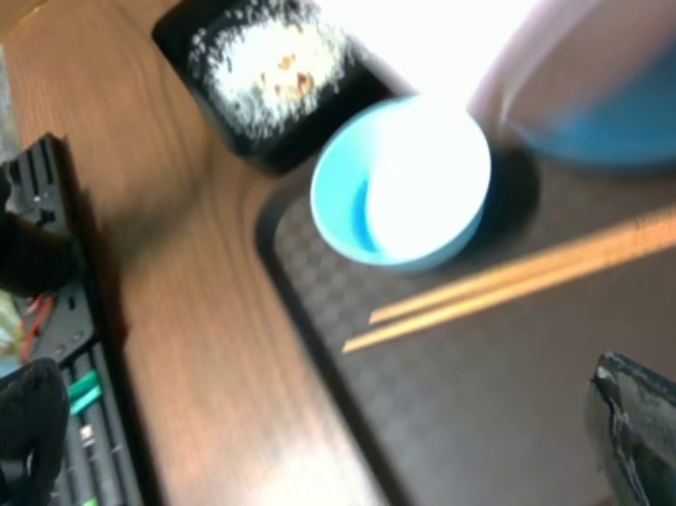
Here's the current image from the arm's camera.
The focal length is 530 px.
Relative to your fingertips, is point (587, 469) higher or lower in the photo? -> Point (587, 469) is lower in the photo.
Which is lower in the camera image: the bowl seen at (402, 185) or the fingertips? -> The fingertips are lower in the camera image.
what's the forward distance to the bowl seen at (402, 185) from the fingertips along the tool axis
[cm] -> Still 28.9 cm.
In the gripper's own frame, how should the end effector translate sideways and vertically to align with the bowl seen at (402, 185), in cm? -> Shift 6.0 cm to the right and 7.4 cm down.
